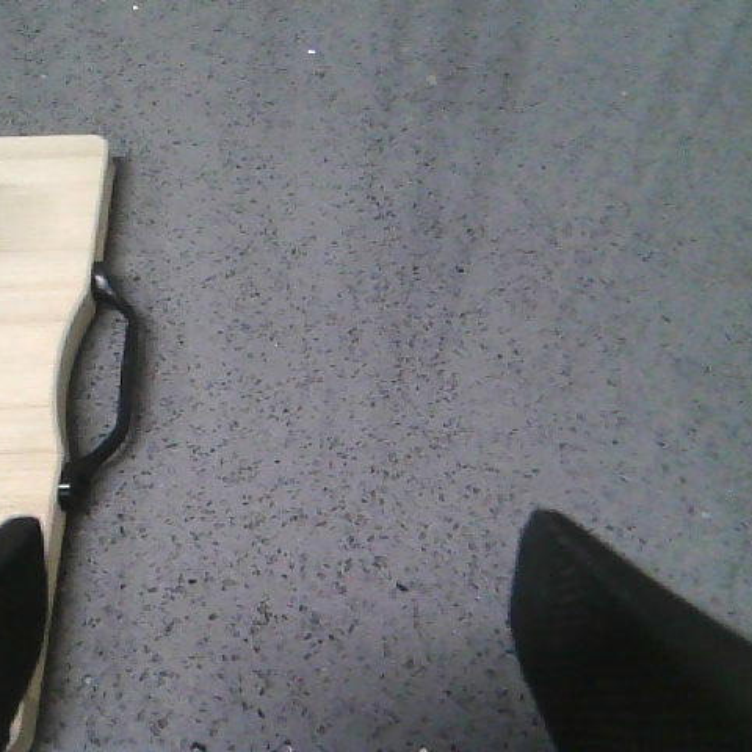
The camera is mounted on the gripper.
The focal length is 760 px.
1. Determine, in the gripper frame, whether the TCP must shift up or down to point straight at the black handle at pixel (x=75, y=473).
down
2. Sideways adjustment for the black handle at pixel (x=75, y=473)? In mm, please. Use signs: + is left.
+77
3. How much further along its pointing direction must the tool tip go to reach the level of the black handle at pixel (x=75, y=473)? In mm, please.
148
